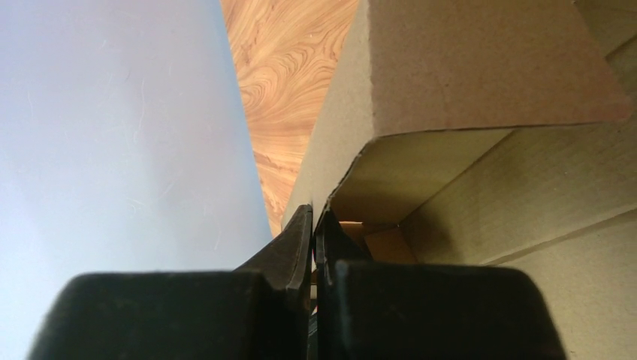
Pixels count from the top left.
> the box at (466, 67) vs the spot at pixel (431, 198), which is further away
The spot at pixel (431, 198).
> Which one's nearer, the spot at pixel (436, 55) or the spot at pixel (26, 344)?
The spot at pixel (436, 55).
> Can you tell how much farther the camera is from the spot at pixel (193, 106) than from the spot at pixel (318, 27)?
~36.3 cm.
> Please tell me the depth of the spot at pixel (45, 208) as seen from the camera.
~57.5 cm.
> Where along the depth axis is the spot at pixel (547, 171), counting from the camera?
~13.9 cm.
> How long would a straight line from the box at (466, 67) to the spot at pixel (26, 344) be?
~83.6 cm.
